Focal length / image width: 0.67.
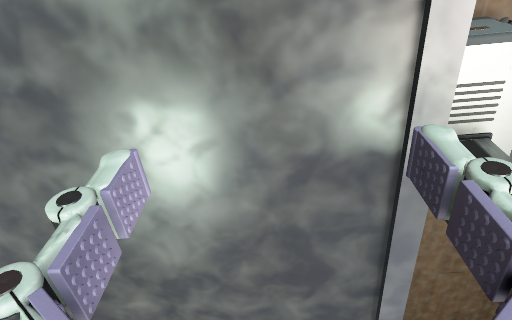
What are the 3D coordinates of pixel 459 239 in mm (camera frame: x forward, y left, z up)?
(105, -61, -24)

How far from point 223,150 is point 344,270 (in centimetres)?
17.5

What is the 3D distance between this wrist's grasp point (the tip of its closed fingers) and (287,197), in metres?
0.151

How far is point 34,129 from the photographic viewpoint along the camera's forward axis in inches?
9.98

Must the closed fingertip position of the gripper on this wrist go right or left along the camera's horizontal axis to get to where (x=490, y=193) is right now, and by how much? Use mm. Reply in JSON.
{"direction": "right", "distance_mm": 58}

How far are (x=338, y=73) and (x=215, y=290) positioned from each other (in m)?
0.247

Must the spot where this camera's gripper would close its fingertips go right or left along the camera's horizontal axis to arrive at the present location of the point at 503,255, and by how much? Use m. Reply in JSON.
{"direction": "right", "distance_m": 0.053}

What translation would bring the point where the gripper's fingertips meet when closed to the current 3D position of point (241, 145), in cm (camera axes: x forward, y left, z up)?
(12.0, 1.8, 1.1)

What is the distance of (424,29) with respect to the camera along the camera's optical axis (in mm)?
208

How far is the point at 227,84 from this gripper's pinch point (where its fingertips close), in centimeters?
11.0

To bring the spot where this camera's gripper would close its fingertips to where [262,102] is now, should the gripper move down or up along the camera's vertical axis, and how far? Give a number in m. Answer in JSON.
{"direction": "up", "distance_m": 0.040}

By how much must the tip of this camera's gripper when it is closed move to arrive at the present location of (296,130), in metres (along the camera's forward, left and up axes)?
(0.112, -0.022, 0.022)

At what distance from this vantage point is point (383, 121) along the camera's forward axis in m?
0.247

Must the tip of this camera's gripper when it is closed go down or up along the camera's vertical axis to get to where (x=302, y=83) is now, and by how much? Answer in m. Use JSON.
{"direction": "up", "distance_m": 0.051}

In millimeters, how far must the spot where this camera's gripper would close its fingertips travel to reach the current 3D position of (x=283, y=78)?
106

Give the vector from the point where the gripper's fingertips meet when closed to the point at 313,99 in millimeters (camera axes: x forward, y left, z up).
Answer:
(99, -32, 42)

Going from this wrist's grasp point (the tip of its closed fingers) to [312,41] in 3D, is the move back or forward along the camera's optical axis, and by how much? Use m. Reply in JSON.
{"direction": "forward", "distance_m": 0.077}

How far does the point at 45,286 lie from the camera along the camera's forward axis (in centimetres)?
8.8

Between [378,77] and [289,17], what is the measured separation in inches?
2.82

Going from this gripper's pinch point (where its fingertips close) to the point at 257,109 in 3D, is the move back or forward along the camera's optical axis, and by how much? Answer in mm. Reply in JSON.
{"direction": "forward", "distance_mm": 103}
